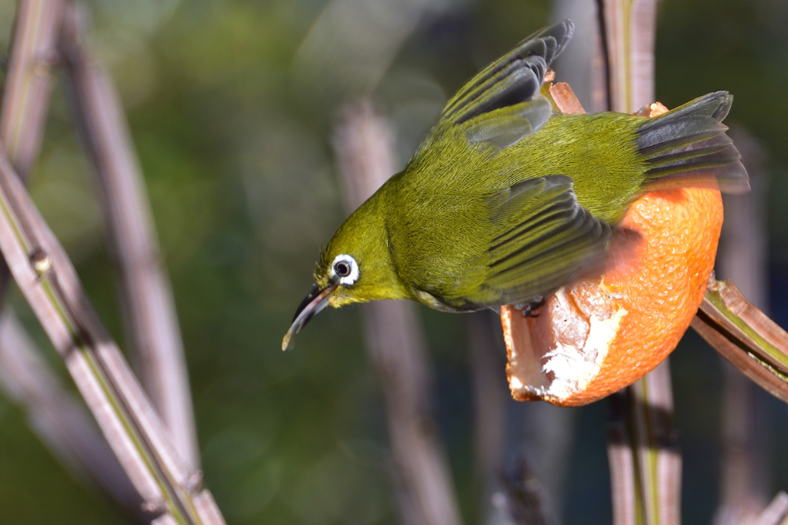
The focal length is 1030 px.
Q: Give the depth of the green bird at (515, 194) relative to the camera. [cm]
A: 22.6 centimeters
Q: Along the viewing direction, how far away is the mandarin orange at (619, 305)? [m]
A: 0.195 meters
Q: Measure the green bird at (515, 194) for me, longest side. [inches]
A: 4.5 inches
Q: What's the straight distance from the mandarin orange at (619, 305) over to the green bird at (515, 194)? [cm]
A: 4.2 centimeters
